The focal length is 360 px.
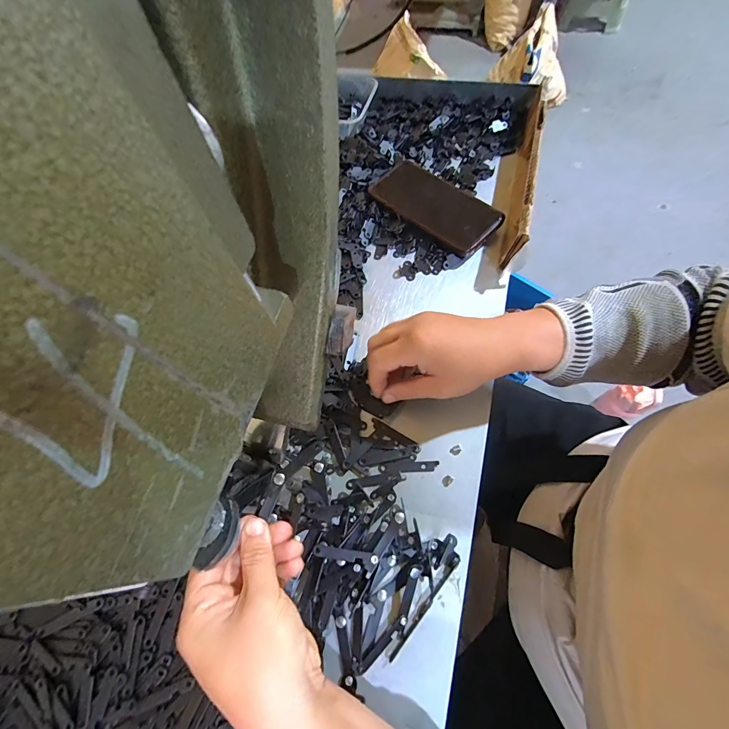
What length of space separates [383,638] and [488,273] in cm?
37.2

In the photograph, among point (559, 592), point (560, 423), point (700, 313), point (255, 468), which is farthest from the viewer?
point (560, 423)

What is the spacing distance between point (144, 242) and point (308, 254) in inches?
3.41

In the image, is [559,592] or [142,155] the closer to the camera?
[142,155]

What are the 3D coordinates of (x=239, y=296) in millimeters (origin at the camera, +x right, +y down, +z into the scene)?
(-35, -19, 102)

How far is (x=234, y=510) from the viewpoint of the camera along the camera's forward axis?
14.0 cm

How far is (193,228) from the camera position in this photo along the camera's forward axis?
3.10 inches

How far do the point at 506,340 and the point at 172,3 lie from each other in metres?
0.275

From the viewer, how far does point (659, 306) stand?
0.987 ft

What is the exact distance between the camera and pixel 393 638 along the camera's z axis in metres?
0.277

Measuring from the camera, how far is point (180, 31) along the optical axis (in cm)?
9.7

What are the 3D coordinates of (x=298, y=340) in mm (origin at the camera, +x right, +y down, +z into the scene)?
(-31, -11, 169)

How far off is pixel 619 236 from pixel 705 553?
64.25 inches

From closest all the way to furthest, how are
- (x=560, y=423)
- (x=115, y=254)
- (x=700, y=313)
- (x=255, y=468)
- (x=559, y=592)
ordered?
(x=115, y=254), (x=255, y=468), (x=700, y=313), (x=559, y=592), (x=560, y=423)

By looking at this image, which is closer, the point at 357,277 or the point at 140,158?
the point at 140,158

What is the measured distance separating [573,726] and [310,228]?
48.0 cm

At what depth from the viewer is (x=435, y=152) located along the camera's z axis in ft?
1.684

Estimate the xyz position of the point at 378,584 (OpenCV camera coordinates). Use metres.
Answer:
(0.011, 0.178, 0.293)

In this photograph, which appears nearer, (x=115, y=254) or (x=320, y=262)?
(x=115, y=254)

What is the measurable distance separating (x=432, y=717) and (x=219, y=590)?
178 mm

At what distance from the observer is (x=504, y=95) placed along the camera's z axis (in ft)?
1.710

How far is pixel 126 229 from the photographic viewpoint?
0.064 metres

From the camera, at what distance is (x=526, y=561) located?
40.7 centimetres
